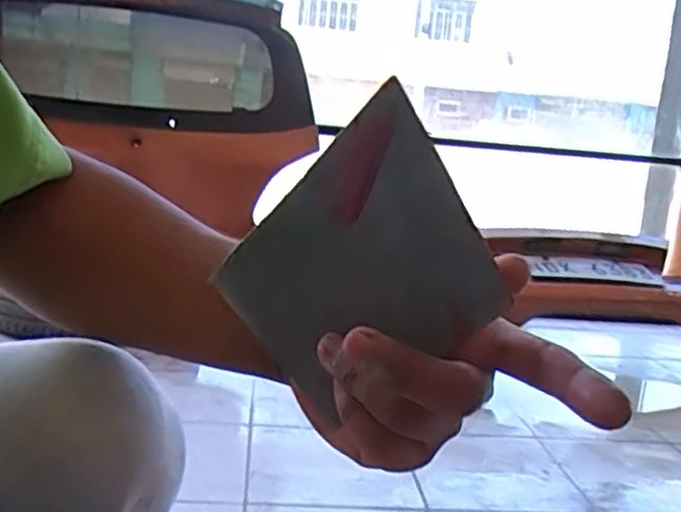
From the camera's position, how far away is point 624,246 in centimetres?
216.0

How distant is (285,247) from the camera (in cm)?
32.0

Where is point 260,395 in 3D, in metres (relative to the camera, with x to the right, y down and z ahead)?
(-0.184, 0.320, 1.600)

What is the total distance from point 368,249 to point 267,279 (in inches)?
2.50

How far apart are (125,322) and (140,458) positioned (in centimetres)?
7.7

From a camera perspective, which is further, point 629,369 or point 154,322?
point 629,369

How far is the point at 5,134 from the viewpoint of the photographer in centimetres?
36.4

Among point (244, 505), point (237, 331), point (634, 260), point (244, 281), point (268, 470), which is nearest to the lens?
point (244, 281)

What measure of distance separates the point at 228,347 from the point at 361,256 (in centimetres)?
12.4

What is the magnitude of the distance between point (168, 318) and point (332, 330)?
124 mm

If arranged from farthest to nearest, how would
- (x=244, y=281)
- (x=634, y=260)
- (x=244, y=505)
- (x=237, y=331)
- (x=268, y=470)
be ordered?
(x=634, y=260) > (x=268, y=470) > (x=244, y=505) > (x=237, y=331) > (x=244, y=281)

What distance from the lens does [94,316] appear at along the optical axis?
40.0 centimetres

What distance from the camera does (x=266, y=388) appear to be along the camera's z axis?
63.01 inches

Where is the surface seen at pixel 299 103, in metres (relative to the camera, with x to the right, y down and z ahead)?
(-0.142, -0.525, 2.407)

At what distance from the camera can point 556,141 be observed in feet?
8.857

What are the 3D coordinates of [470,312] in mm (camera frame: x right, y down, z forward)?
(51, 23, 276)

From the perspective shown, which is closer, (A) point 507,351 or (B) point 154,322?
(A) point 507,351

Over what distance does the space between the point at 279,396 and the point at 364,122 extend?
4.437ft

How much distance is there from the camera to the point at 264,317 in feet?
1.106

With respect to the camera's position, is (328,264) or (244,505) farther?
(244,505)

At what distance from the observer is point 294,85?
2380 millimetres

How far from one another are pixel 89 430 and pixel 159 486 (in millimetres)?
58

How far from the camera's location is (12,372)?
40.0 cm
